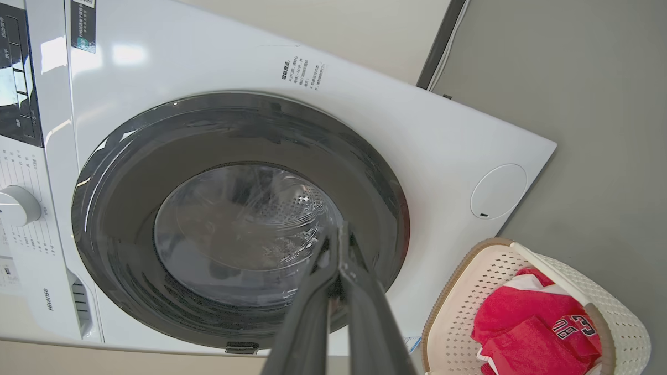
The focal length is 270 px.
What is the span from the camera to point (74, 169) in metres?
0.350

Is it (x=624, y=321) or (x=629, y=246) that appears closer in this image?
(x=624, y=321)

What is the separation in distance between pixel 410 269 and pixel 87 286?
0.561 metres

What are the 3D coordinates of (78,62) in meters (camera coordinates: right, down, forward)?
(-0.285, -0.140, 0.289)

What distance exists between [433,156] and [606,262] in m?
0.287

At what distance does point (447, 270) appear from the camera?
1.779ft

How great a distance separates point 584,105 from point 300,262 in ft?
1.820

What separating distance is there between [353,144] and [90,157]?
307 millimetres

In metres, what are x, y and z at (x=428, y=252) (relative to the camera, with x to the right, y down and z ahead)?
(0.179, 0.122, 0.507)

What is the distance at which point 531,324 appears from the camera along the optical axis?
36.4cm

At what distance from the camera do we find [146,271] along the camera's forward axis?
42.0cm

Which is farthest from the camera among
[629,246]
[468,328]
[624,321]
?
[468,328]

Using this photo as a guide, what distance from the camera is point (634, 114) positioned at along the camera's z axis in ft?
1.205

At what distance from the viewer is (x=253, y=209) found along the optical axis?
0.462 metres

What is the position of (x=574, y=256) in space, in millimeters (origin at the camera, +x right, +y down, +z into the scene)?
(376, 108, 406)

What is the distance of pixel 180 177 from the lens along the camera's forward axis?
347 mm

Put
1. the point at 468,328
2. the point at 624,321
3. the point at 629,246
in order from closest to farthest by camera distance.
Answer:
the point at 624,321, the point at 629,246, the point at 468,328

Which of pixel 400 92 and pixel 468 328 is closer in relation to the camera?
pixel 400 92

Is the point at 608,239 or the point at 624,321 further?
the point at 608,239

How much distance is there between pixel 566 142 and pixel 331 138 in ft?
1.343

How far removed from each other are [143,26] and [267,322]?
0.507 meters

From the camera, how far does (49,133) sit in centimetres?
32.1

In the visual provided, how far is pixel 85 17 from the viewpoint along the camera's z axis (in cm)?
26.9
